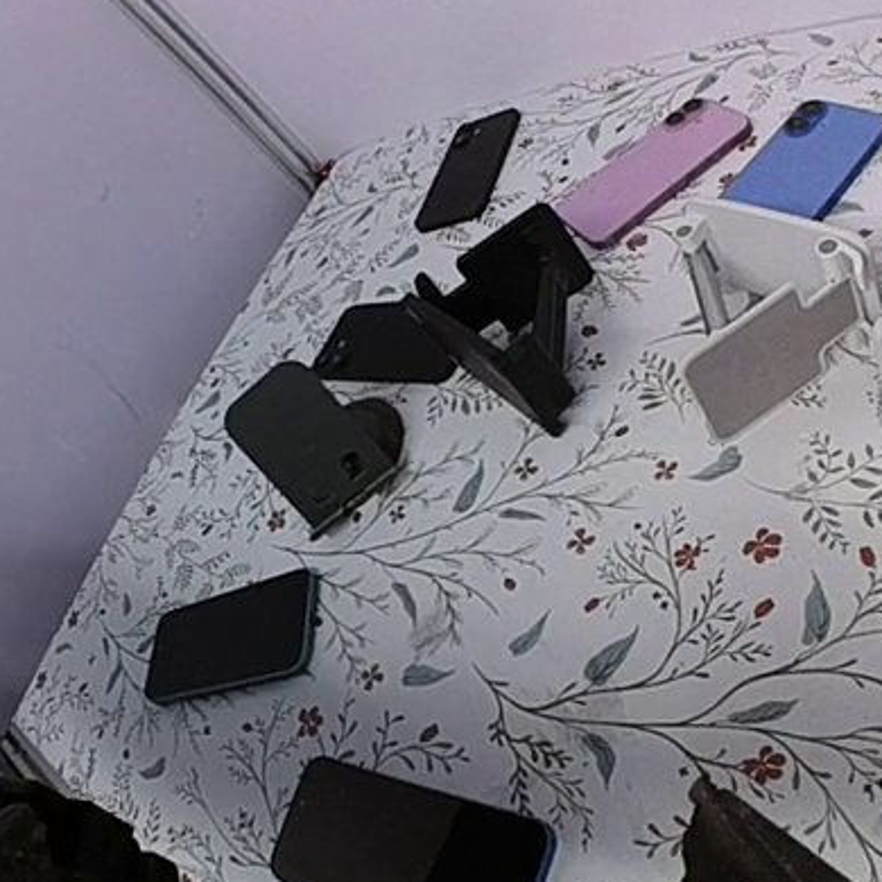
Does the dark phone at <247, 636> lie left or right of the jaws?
left

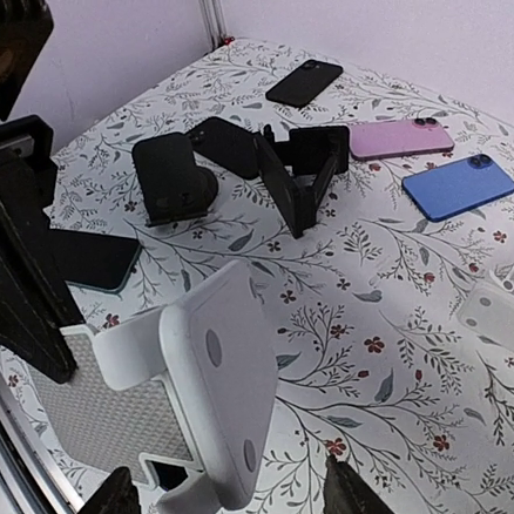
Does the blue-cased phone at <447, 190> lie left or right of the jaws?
right

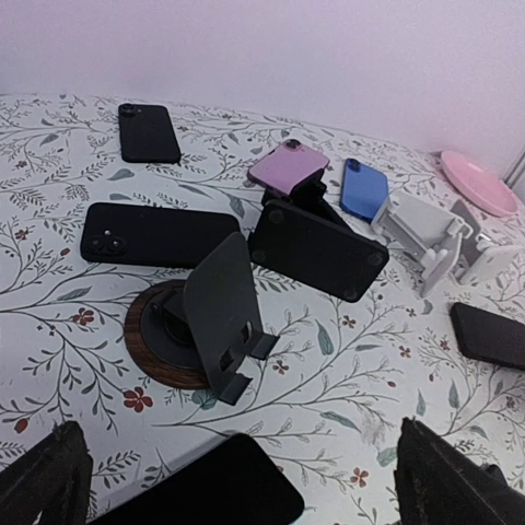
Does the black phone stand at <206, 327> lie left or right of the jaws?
left

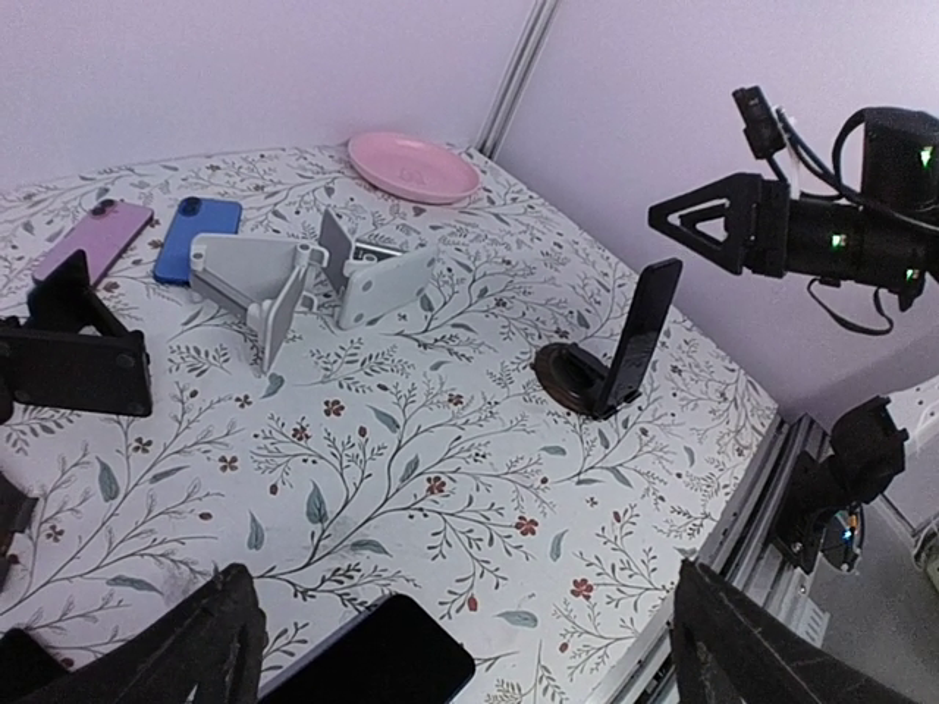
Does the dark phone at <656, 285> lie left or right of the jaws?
right

